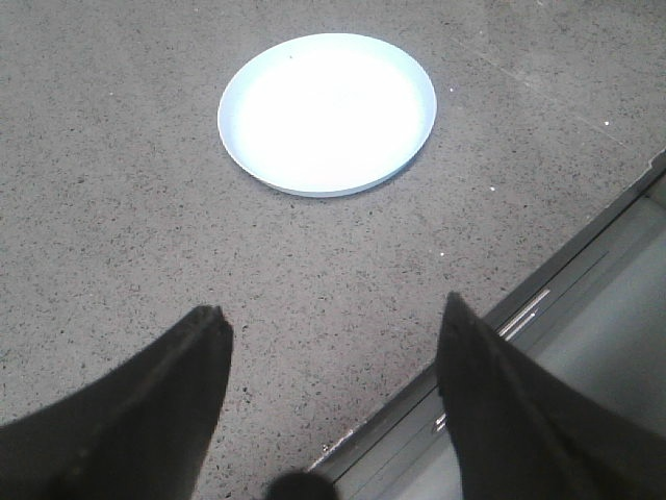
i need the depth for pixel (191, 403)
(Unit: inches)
3.8
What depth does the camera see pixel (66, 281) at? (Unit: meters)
0.374
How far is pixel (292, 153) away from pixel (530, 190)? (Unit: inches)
7.4
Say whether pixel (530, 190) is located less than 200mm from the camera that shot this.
no
